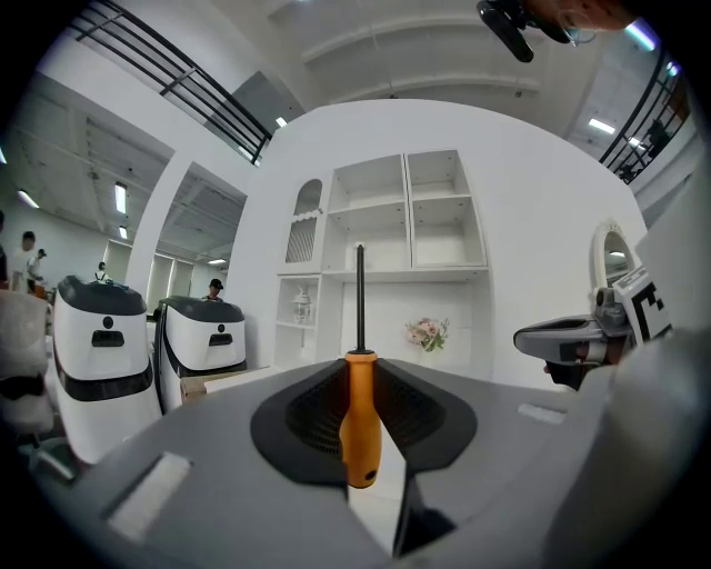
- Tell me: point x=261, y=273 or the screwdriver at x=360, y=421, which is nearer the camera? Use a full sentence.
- Between point x=261, y=273 and the screwdriver at x=360, y=421, the one that comes first in depth is the screwdriver at x=360, y=421.
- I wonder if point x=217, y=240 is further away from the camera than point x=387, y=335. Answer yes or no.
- Yes.
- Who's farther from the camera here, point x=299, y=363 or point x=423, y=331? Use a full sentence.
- In this photo, of point x=299, y=363 and point x=423, y=331, the more distant one is point x=299, y=363.
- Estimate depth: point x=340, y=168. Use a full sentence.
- As far as I can tell, point x=340, y=168 is 84.5 centimetres from the camera.
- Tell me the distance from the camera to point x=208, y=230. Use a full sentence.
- From where the picture was taken, point x=208, y=230 is about 275.8 centimetres away.
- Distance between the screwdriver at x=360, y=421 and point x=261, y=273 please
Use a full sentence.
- distance from the screwdriver at x=360, y=421 to point x=261, y=273 is roughly 140.1 centimetres
